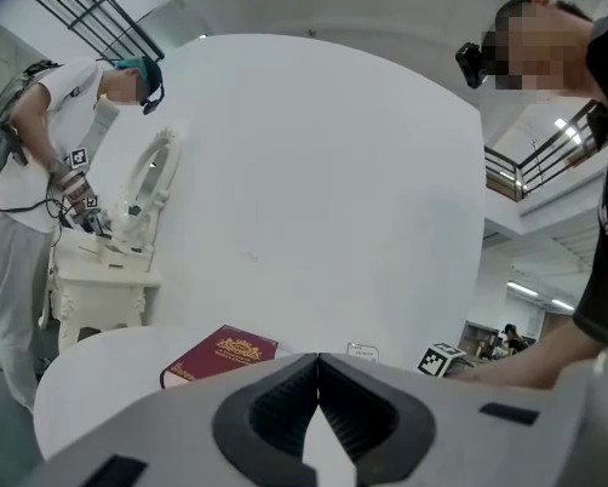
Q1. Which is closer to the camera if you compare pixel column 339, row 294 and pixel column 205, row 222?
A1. pixel column 339, row 294

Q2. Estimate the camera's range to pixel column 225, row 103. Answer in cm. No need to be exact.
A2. 95

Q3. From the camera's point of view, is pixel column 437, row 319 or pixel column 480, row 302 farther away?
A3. pixel column 480, row 302

